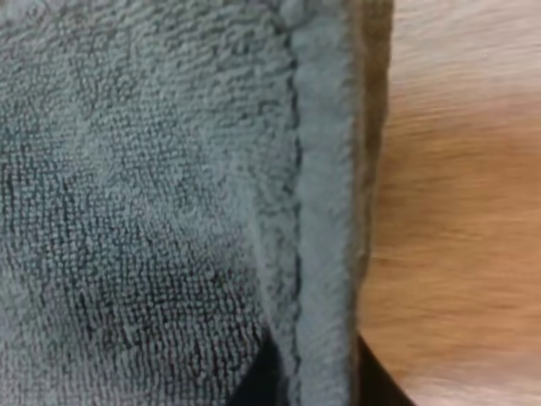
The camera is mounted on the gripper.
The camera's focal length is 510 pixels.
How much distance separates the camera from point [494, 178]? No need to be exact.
6 inches
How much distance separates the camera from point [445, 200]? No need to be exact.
6 inches
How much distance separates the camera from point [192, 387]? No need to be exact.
6 inches
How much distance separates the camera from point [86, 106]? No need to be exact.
5 inches
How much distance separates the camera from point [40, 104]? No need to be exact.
6 inches
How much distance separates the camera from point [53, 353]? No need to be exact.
6 inches
